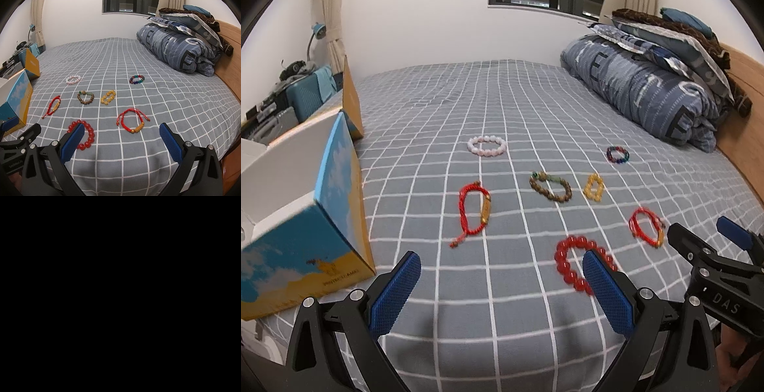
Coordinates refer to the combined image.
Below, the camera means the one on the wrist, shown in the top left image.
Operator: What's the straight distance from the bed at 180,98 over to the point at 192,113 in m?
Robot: approx. 0.071 meters
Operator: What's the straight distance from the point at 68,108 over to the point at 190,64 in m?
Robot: approx. 0.582 meters
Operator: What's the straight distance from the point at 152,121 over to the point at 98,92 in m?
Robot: approx. 0.191 meters
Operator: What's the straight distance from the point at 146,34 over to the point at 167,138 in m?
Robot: approx. 0.931 meters
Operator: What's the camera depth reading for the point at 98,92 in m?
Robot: approx. 0.298 meters
